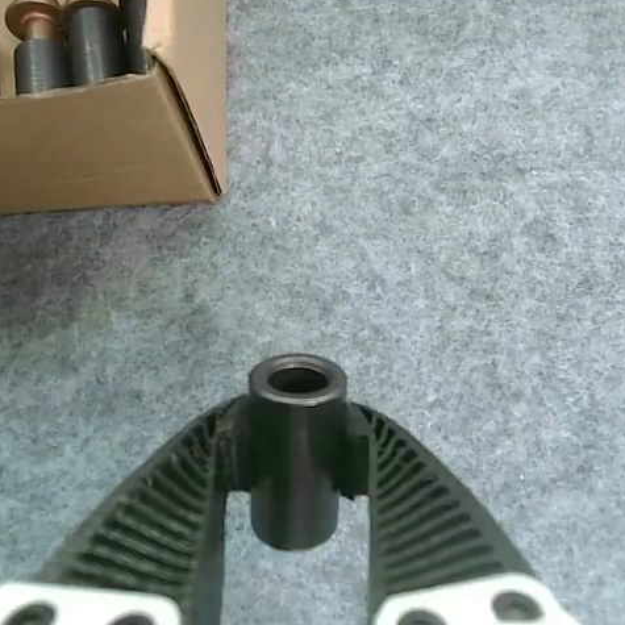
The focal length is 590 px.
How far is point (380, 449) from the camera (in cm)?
11.1
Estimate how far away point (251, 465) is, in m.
0.12
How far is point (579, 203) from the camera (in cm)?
20.1
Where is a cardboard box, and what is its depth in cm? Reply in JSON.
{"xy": [133, 138], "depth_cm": 16.0}
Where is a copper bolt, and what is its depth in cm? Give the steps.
Location: (33, 13)
Edge pixels: (5, 17), (59, 17)
Size in pixels = 59 − 5 = 54 px
Actual size ≈ 1.7 cm
Distance = focal length × actual size ÷ size in pixels = 590 × 1.7 ÷ 54 = 18.6 cm
